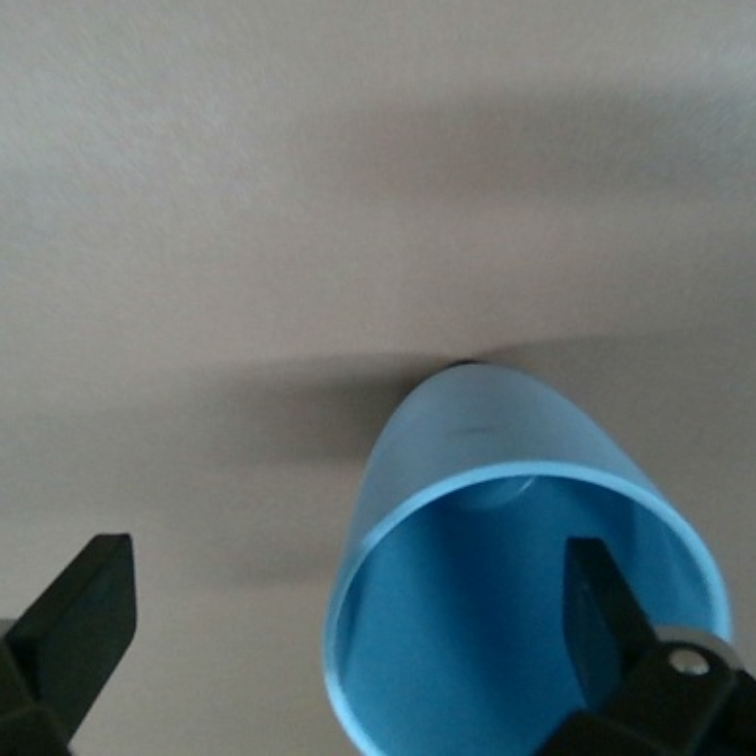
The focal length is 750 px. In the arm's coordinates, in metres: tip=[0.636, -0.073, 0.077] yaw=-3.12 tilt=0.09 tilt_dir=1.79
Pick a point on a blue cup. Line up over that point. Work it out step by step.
Blue cup: pixel (442, 648)
Going straight down, the gripper lands at: (348, 583)
Error right in the picture ≈ 0.021 m
Error up in the picture ≈ -0.025 m
Picture right, in the arm's axes = (cos(yaw), sin(yaw)) = (cos(-3.12), sin(-3.12)) = (-1.000, -0.022)
Picture up, in the arm's axes = (-sin(yaw), cos(yaw)) = (0.022, -1.000)
Move = error right * picture right + error up * picture up = 0.021 * (-1.000, -0.022) + (-0.025) * (0.022, -1.000) = (-0.022, 0.025) m
Goal = tip + move = (0.636, -0.073) + (-0.022, 0.025) = (0.614, -0.048) m
Length of the move = sqrt((-0.022)^2 + 0.025^2) = 0.033 m
Lined up before the move (within 0.02 m)? 0.033 >= 0.02, so no
